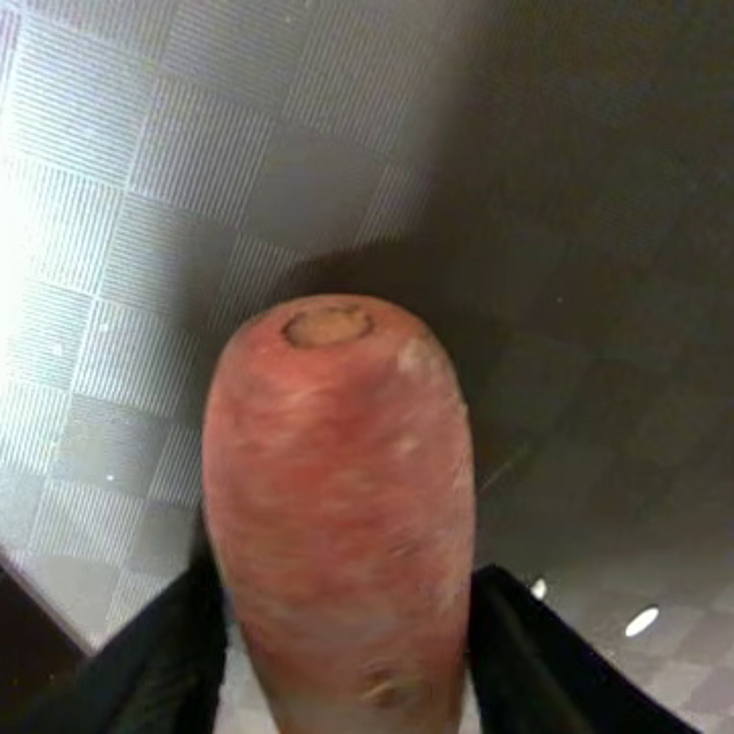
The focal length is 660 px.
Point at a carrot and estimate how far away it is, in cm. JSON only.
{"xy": [339, 445], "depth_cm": 6.4}
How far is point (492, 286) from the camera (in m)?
0.08
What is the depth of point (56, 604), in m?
0.09
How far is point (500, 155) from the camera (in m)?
0.07
